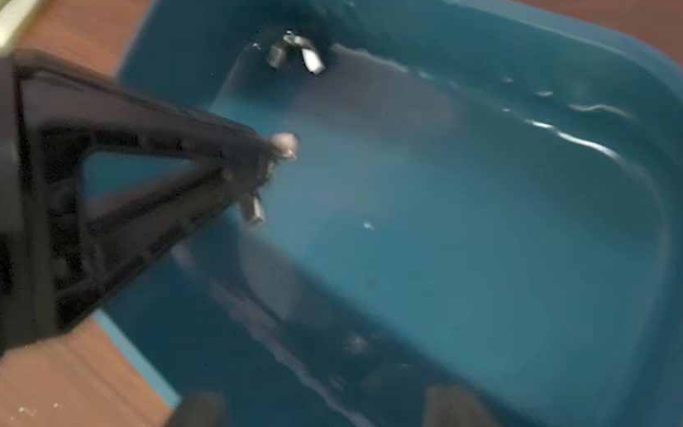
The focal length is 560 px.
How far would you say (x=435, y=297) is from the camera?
0.237 meters

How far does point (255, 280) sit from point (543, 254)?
0.131 m

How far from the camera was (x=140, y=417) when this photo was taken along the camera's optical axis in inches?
11.82

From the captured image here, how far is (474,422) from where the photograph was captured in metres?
0.082

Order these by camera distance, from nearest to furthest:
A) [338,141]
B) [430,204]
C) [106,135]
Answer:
[106,135] → [430,204] → [338,141]

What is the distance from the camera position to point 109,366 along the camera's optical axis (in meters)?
0.318

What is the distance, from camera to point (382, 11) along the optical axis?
221 millimetres

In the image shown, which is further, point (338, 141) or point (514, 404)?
point (338, 141)

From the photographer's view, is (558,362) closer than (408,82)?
Yes

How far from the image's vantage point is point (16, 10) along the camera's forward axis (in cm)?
42.6

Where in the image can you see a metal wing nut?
[285,144]

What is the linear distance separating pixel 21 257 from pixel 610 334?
0.611 ft

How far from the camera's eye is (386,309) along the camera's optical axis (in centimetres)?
24.6

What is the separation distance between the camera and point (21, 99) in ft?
0.439

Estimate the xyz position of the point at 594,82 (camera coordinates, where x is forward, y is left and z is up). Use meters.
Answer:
(0.186, -0.083, 0.041)

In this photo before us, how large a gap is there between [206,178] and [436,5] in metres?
0.099

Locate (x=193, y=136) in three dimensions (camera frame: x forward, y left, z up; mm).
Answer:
(165, 45, 22)

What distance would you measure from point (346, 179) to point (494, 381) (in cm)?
9.8
